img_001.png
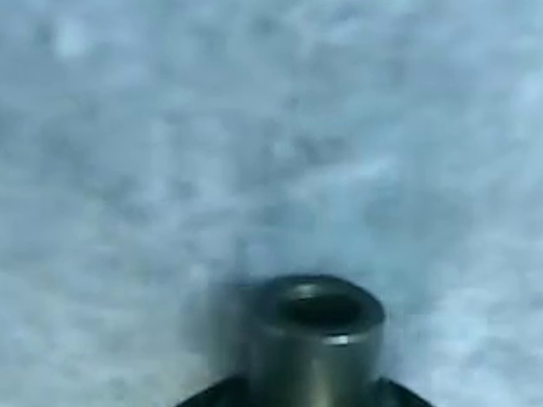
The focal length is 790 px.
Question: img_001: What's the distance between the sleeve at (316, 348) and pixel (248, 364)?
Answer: 1.5 cm

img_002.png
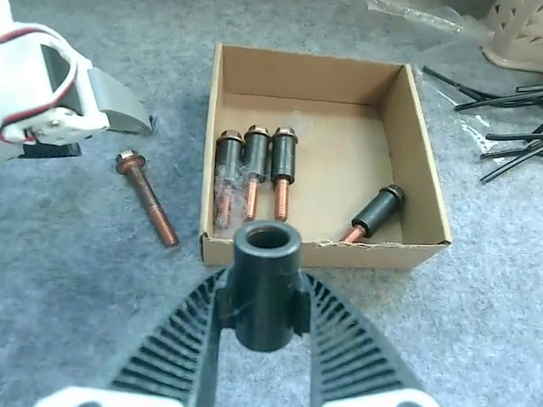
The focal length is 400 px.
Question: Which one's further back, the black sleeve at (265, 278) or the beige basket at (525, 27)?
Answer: the beige basket

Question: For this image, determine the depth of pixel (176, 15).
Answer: 37.2 cm

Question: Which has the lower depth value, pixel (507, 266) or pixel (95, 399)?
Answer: pixel (95, 399)

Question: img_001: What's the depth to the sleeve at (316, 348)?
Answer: 9.7 cm

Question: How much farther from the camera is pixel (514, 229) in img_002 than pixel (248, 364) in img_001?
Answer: 20.6 cm

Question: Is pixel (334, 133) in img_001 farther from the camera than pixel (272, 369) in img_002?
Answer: no

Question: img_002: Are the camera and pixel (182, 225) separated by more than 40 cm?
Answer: no

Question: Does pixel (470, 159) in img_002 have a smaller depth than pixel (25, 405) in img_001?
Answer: no

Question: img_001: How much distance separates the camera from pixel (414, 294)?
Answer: 11.0 cm

